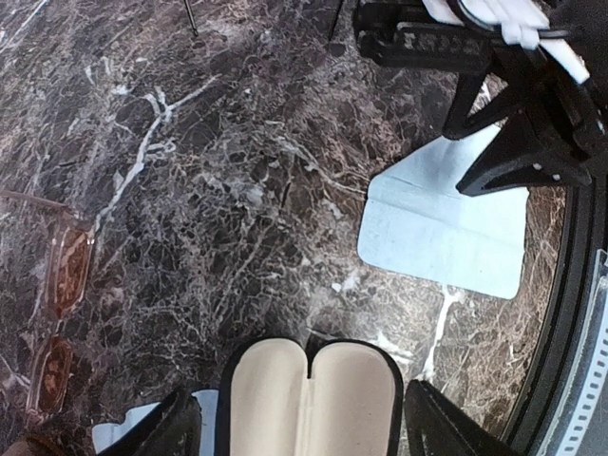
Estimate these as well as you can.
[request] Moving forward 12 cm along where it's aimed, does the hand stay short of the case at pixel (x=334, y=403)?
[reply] nope
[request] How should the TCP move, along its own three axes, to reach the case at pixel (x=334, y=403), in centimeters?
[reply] right by 2.0, down by 7.4 and forward by 5.2
